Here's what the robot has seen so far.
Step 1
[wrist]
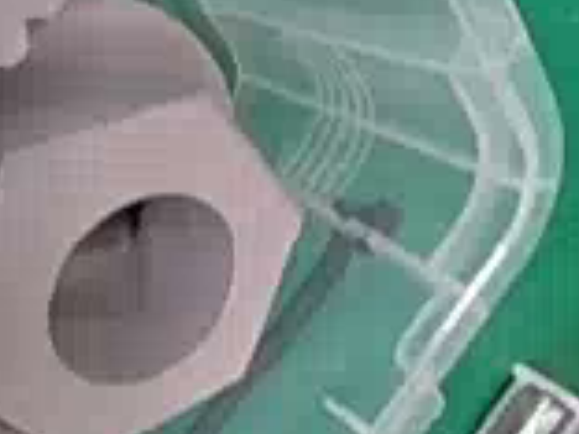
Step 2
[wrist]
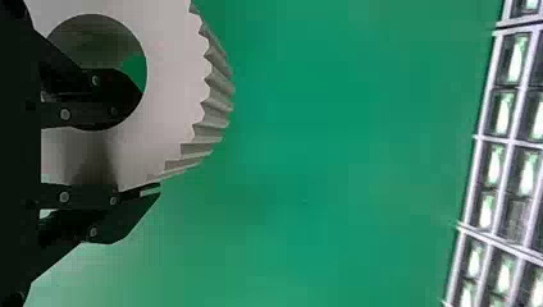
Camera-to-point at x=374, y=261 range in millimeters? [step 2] 438
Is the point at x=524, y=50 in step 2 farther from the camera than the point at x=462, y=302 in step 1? yes
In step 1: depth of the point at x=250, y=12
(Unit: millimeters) 249
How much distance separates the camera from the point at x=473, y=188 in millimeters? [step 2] 468
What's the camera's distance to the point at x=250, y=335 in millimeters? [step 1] 218
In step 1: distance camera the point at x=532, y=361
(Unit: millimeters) 543
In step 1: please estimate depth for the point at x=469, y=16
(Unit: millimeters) 173
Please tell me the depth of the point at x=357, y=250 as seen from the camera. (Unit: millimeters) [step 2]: 418
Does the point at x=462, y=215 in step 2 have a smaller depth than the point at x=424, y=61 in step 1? no
